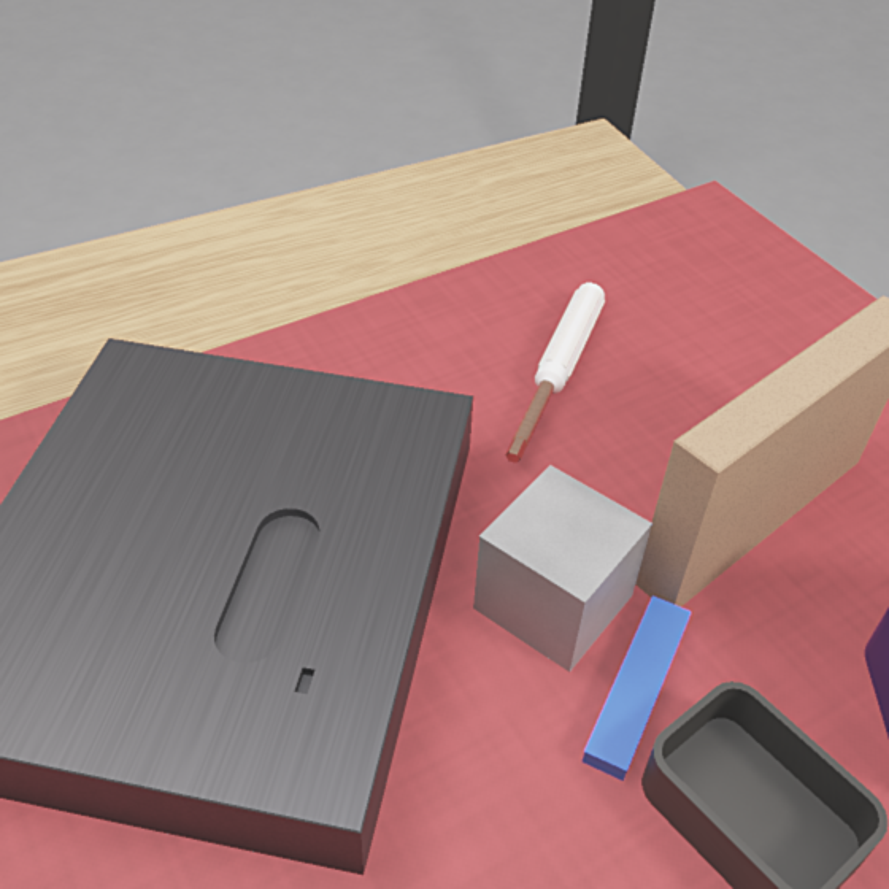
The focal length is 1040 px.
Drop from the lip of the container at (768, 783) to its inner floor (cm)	2 cm
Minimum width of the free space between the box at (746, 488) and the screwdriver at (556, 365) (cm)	7 cm
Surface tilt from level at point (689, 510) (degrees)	90°
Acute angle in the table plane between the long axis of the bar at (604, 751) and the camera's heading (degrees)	25°
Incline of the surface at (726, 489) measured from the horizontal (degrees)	90°
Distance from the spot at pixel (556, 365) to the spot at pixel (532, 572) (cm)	14 cm
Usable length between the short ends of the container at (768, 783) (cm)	6 cm
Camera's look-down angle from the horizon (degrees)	46°
